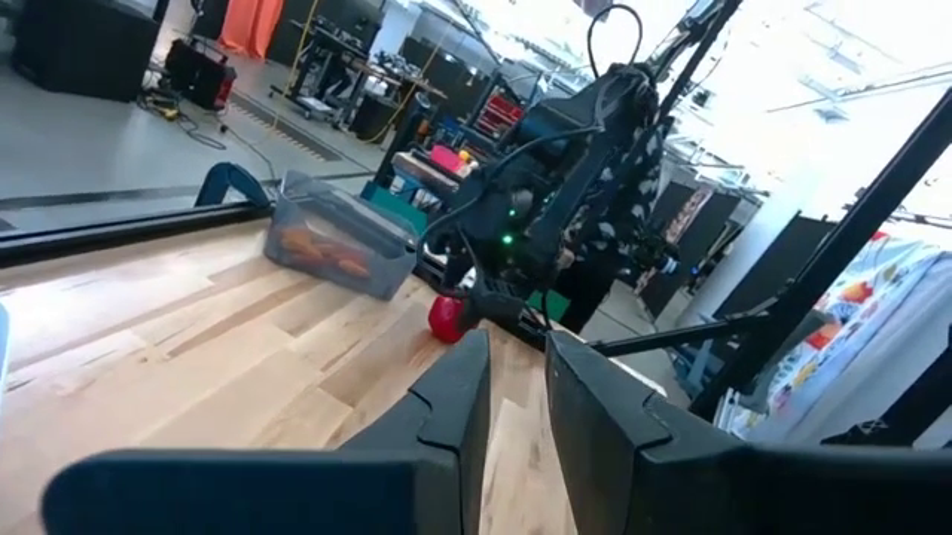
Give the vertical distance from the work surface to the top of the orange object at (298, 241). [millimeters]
approximately 41 mm
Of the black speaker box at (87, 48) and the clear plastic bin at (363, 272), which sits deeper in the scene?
the black speaker box
